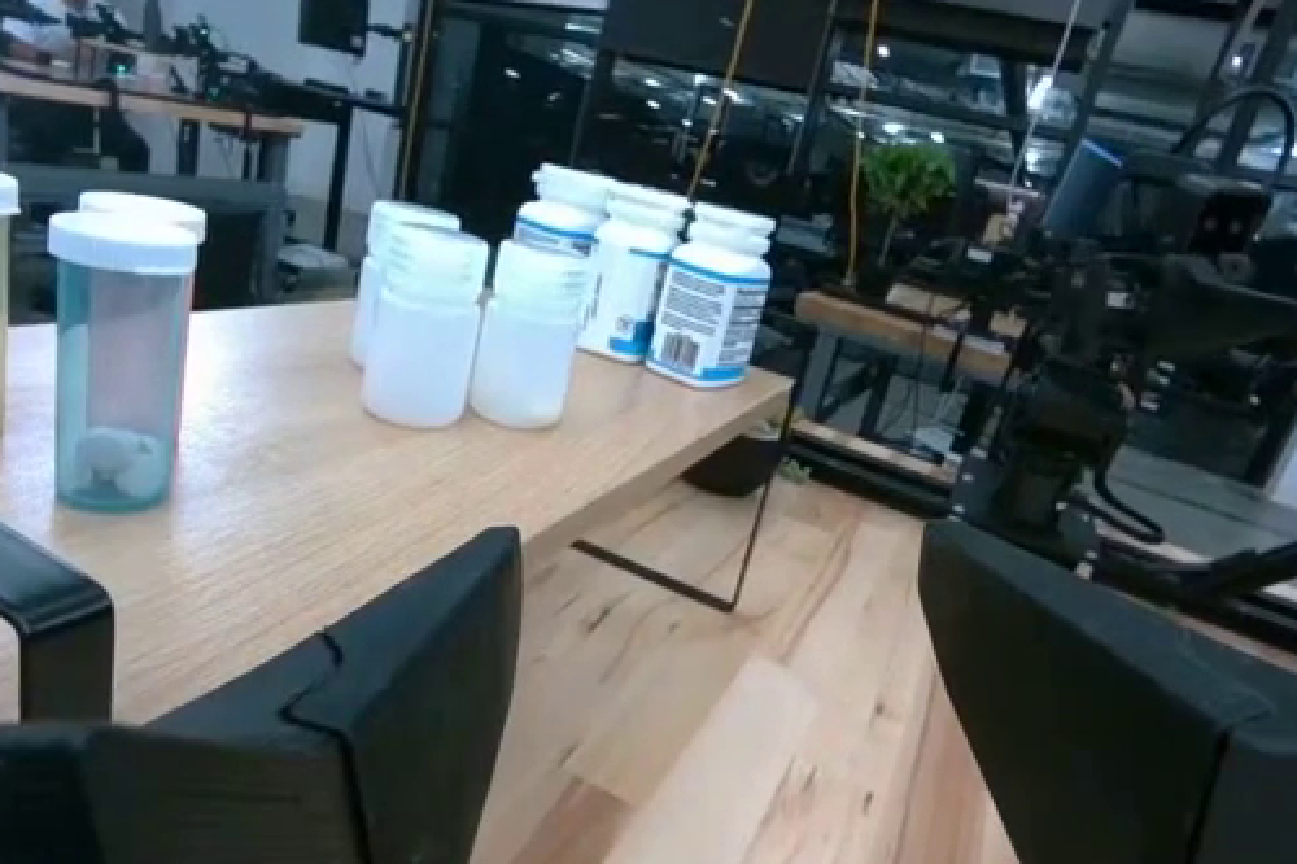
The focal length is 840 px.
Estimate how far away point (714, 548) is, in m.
0.59
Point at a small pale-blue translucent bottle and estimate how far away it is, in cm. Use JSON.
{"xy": [125, 255], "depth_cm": 16.3}
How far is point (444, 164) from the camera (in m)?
4.38
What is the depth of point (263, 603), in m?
0.17
